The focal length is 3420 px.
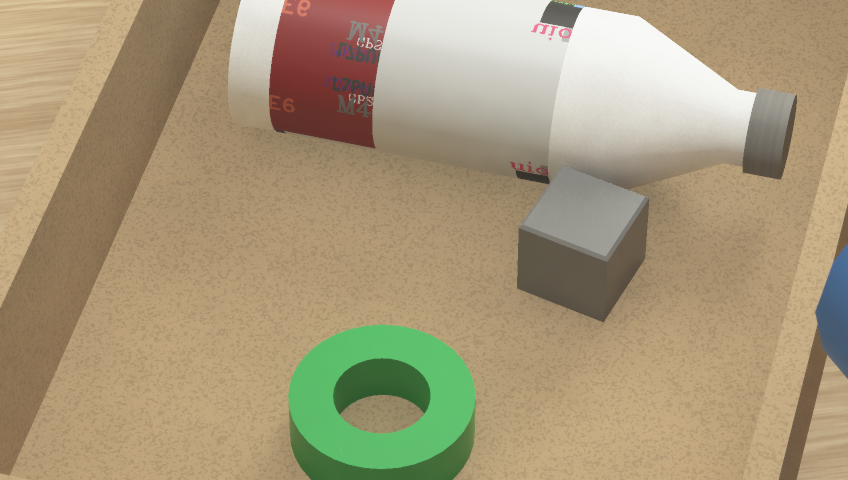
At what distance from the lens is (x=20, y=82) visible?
4.092 feet

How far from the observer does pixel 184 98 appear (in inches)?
48.71

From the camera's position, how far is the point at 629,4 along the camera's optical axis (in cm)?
127.0

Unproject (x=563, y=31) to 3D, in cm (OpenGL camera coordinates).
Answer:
(4.8, 7.1, -117.0)

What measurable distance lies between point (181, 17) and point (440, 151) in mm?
111

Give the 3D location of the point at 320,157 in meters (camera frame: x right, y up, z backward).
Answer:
(-0.037, 0.029, -1.217)

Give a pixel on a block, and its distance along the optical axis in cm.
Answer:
[582, 243], 114.5 cm

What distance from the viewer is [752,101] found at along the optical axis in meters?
1.17

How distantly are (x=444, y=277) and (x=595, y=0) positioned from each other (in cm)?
14.9

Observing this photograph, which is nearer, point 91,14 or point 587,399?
point 587,399

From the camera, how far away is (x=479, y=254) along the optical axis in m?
1.19

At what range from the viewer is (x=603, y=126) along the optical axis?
1.16m

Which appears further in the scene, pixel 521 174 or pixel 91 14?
pixel 91 14

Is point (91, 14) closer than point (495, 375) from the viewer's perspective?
No

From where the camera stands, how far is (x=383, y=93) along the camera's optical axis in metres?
1.18

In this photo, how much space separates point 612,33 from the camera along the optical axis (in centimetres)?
117.0

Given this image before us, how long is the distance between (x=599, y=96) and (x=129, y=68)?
0.16 meters

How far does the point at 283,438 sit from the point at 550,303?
0.11 meters
